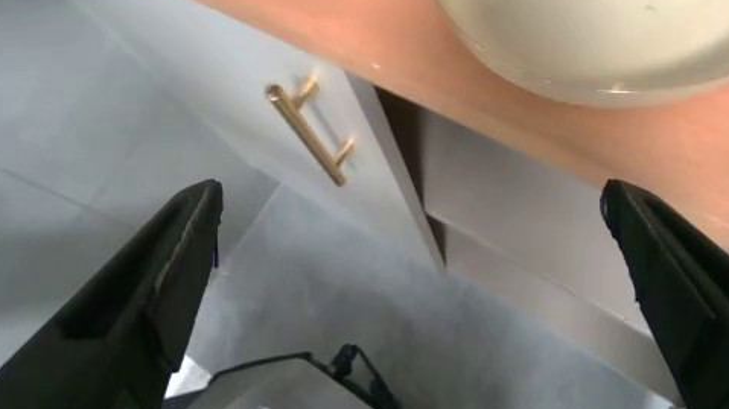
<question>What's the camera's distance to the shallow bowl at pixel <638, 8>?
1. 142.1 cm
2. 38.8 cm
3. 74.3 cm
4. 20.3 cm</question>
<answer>4.</answer>
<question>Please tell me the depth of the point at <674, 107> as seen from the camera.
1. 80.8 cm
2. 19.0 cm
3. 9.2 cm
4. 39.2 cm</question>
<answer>2.</answer>
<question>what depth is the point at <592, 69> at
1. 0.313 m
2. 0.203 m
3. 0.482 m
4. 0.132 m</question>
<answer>2.</answer>
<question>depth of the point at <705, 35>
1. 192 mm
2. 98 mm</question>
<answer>1.</answer>
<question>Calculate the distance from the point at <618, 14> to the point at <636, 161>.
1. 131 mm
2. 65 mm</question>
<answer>2.</answer>
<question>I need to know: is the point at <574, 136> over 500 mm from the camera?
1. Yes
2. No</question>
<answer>2.</answer>
